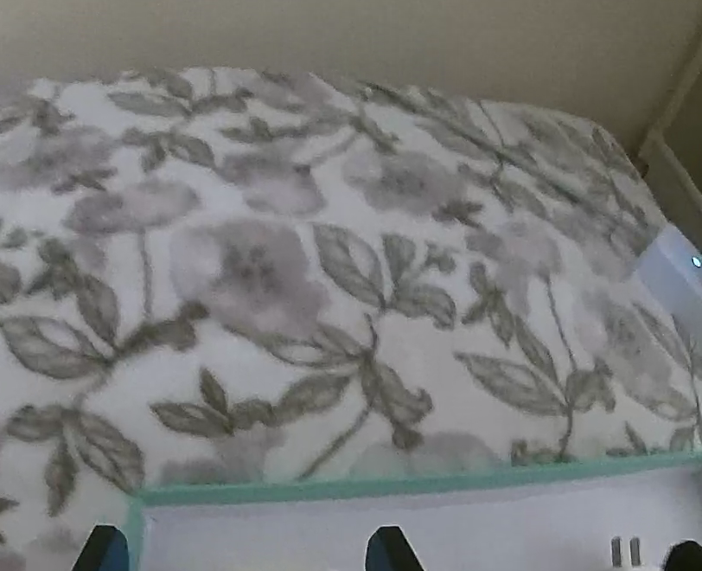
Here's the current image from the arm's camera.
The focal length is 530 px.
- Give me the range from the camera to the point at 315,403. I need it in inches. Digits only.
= 8.6
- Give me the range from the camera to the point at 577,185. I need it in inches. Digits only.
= 15.1
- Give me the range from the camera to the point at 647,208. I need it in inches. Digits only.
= 15.8
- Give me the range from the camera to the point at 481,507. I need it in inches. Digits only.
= 8.0
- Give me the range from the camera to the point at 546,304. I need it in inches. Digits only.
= 11.4
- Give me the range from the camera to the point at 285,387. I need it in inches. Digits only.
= 8.7
